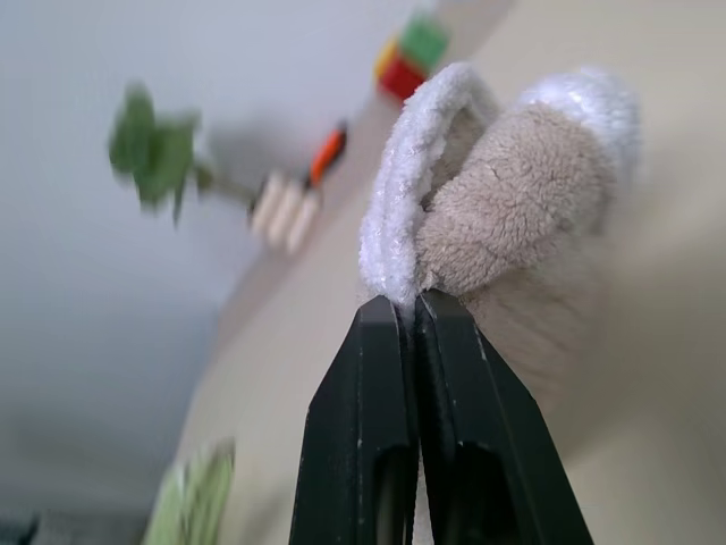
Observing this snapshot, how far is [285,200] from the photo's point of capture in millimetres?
622

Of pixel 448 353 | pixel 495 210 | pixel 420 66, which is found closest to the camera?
pixel 448 353

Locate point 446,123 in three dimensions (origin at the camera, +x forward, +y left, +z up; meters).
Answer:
(0.099, -0.020, 0.033)

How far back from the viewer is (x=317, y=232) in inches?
23.41

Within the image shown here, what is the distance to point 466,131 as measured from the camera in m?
0.11

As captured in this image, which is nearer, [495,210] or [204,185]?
[495,210]

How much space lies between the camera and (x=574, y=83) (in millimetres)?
108

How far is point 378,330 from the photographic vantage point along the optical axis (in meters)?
0.08

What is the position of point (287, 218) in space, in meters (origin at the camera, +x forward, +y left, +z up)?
(0.626, 0.097, 0.075)

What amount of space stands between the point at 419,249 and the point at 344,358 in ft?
0.10

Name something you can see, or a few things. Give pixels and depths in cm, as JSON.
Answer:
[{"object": "towel", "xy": [511, 204], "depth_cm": 9.6}]

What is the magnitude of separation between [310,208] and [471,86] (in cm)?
53.7

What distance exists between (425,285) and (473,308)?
2.0cm

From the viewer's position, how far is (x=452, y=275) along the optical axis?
3.71 inches

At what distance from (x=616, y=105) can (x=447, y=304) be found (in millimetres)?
67

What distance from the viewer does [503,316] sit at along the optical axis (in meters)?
0.11

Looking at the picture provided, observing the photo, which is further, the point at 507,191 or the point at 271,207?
the point at 271,207

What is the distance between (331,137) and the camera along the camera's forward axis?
66.7 cm
